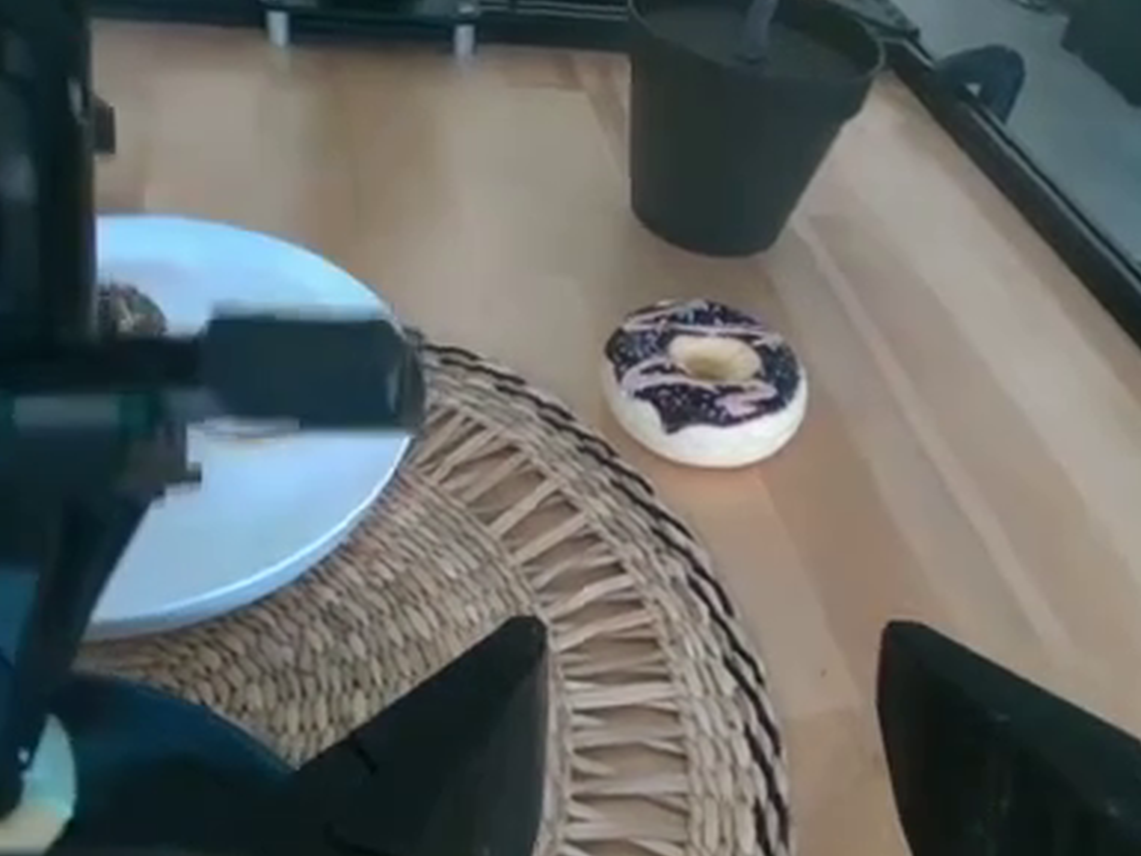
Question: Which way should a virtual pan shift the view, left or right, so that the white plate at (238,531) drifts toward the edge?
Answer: right

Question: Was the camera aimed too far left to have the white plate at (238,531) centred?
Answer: no

